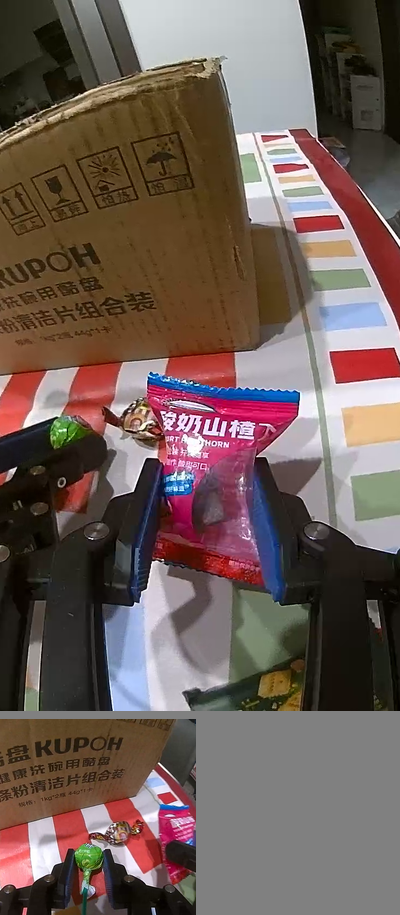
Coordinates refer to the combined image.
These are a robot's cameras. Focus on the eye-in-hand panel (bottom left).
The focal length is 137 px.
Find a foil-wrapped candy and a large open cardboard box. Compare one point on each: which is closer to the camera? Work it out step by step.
Foil-wrapped candy: at (118, 833), depth: about 13.4 cm
Large open cardboard box: at (37, 745), depth: about 7.2 cm
Depths: 7.2 < 13.4
Closer: large open cardboard box
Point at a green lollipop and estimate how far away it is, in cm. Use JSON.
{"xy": [89, 858], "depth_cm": 10.4}
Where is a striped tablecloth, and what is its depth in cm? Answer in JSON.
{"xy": [13, 856], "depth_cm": 12.0}
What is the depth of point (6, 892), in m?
0.060
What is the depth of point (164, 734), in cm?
9.4
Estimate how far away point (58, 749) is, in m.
0.081
